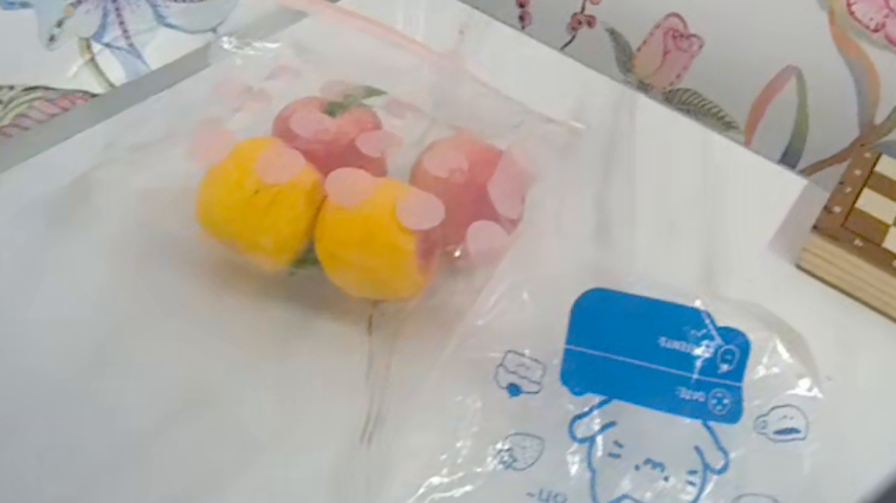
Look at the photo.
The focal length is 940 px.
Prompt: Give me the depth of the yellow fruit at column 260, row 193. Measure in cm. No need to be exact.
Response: 47 centimetres

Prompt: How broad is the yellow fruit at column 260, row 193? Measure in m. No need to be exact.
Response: 0.06 metres

